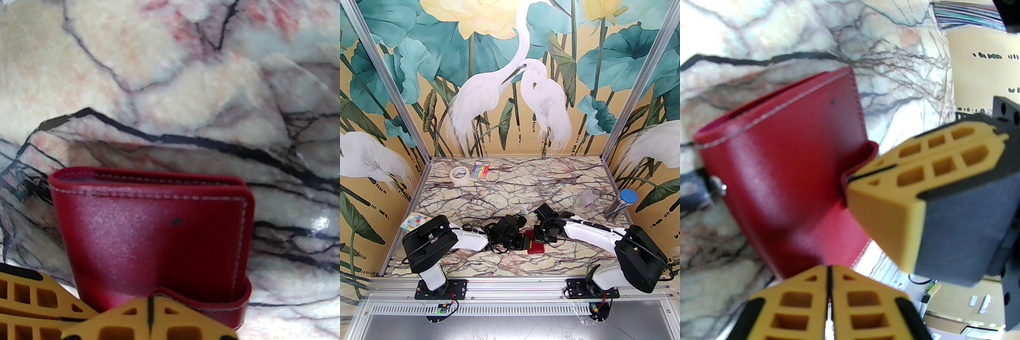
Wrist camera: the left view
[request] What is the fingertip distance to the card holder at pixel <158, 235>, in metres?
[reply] Roughly 0.022 metres.
